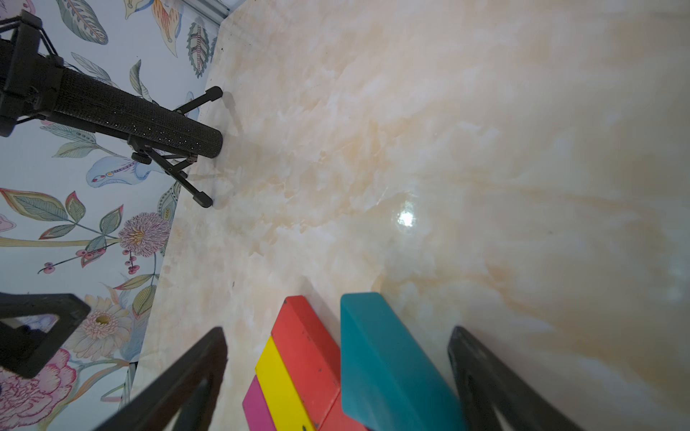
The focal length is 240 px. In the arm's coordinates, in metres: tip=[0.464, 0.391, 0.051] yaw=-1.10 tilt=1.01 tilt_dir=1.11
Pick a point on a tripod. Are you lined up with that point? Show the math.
Tripod: at (188, 138)
Going straight down, the gripper lands at: (345, 342)
Gap right in the picture: about -0.246 m
Gap up in the picture: about 0.181 m
Picture right, in the arm's axes = (cos(yaw), sin(yaw)) = (cos(-1.10), sin(-1.10)) = (0.454, -0.891)
Picture up, in the arm's axes = (-sin(yaw), cos(yaw)) = (0.891, 0.454)
Move = gap right * picture right + gap up * picture up = -0.246 * (0.454, -0.891) + 0.181 * (0.891, 0.454) = (0.050, 0.301) m
New position = tip + move = (0.464, 0.391) + (0.050, 0.301) = (0.514, 0.692) m
Distance to move = sqrt(0.050^2 + 0.301^2) = 0.305 m
Lined up (within 0.02 m)? 0.305 >= 0.02, so no
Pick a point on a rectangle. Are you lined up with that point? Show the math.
Rectangle: at (286, 407)
Going straight down, the gripper lands at: (345, 342)
Gap right in the picture: about -0.062 m
Gap up in the picture: about -0.043 m
Picture right, in the arm's axes = (cos(yaw), sin(yaw)) = (cos(-1.10), sin(-1.10)) = (0.454, -0.891)
Picture up, in the arm's axes = (-sin(yaw), cos(yaw)) = (0.891, 0.454)
Move = gap right * picture right + gap up * picture up = -0.062 * (0.454, -0.891) + (-0.043) * (0.891, 0.454) = (-0.066, 0.036) m
New position = tip + move = (0.464, 0.391) + (-0.066, 0.036) = (0.398, 0.427) m
Distance to move = sqrt((-0.066)^2 + 0.036^2) = 0.075 m
Lined up (within 0.02 m)? 0.075 >= 0.02, so no
